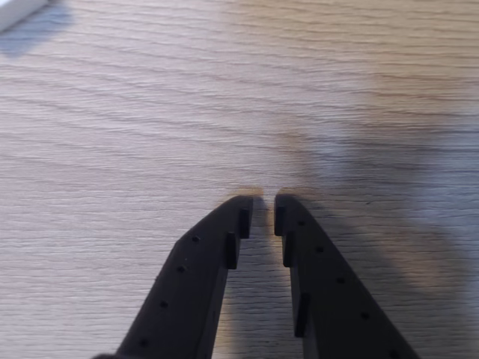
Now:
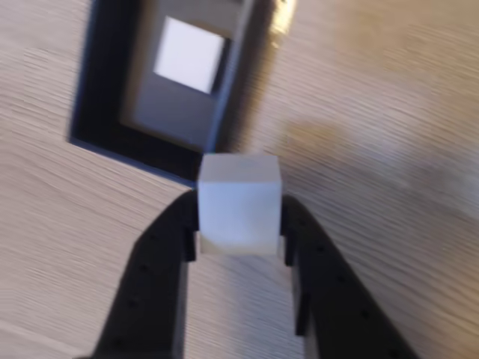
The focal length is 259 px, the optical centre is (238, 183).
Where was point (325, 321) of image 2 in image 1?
on the gripper
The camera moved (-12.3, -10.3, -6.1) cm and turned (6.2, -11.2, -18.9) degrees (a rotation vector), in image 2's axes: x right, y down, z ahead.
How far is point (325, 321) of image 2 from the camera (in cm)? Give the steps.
Match in image 1: it moves with the camera, so can't triangulate
Depth ≈ 6.7 cm
